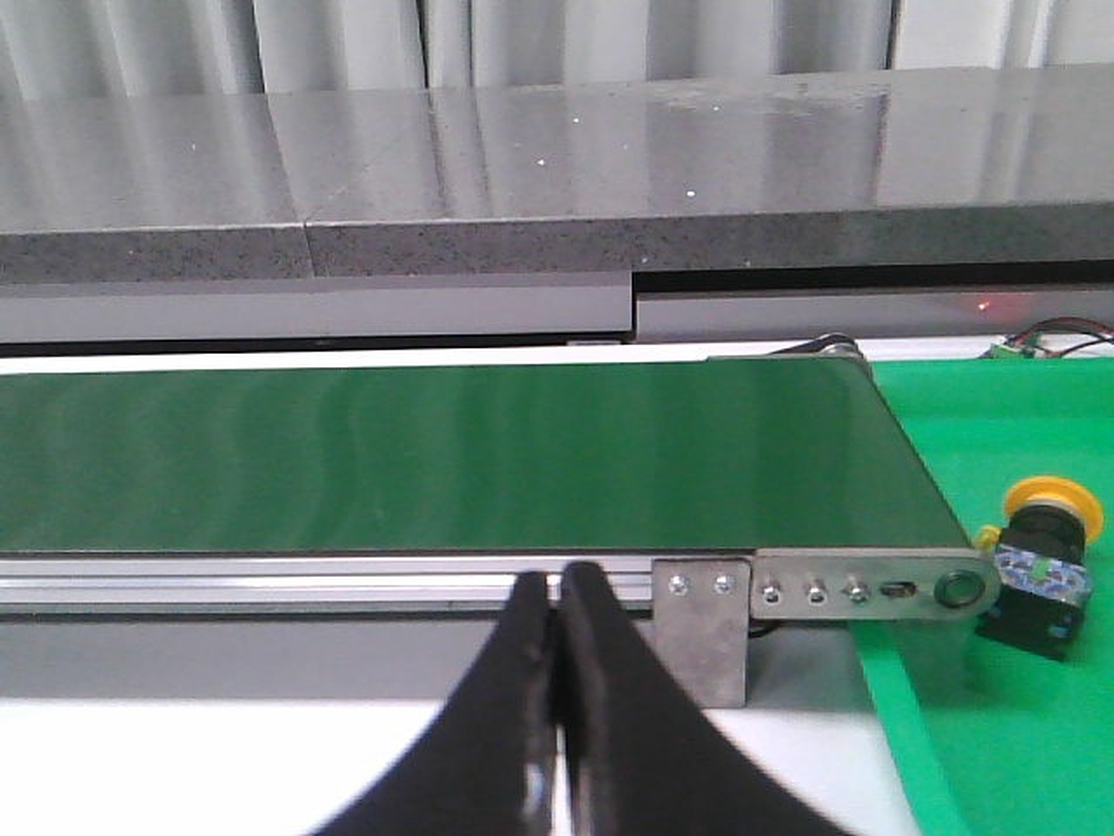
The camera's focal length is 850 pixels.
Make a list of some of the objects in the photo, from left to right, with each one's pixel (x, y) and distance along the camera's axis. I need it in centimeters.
black cable: [758, 629]; 35.2 cm
green conveyor belt: [782, 450]; 35.1 cm
green mat: [986, 737]; 30.5 cm
black and yellow device: [1046, 589]; 32.8 cm
black cable: [1083, 326]; 58.1 cm

